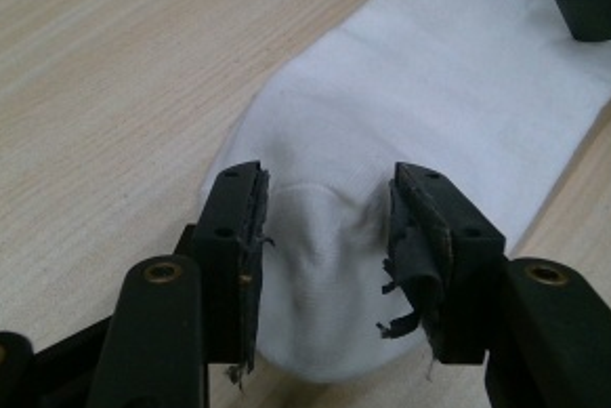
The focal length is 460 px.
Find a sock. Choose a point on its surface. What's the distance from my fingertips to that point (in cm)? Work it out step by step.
Where the fingertips would meet: at (328, 209), depth ~ 11.4 cm
Sock: at (452, 85), depth ~ 14.3 cm
Ahead = object depth - fingertip depth = 14.3 - 11.4 = 2.9 cm
Right of the fingertips ~ 4.1 cm
Down from the fingertips ~ -3.7 cm
Straight-line distance = sqrt(ahead**2 + right**2 + down**2) = sqrt(2.9**2 + 4.1**2 + (-3.7)**2) = 6.2 cm
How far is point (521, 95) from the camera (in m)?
0.145
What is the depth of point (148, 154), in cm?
13.0
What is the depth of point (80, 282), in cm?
11.2
